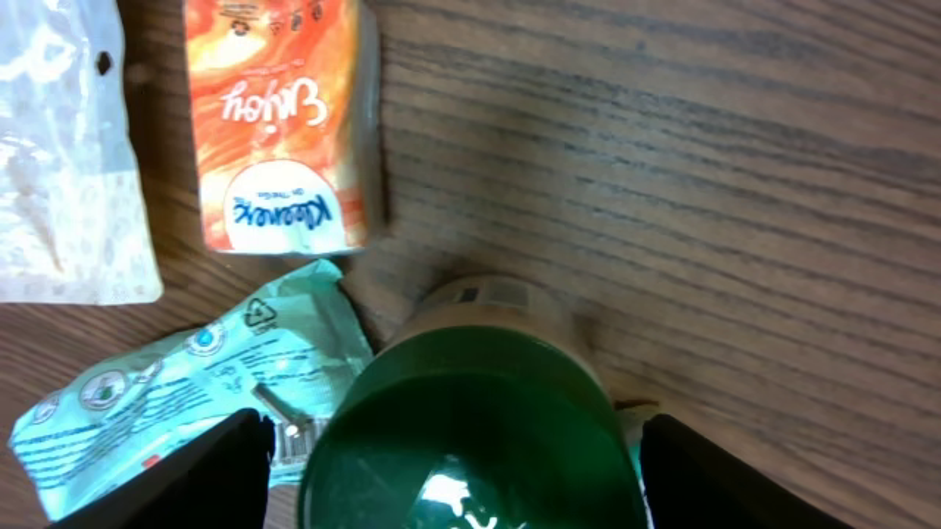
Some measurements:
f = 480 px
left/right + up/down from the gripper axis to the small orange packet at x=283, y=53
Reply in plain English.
Go 2.0 inches left and 2.7 inches up.
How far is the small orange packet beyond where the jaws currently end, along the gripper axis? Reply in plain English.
2.8 inches along the approach axis.
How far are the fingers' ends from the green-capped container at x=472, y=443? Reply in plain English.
approx 0.7 inches
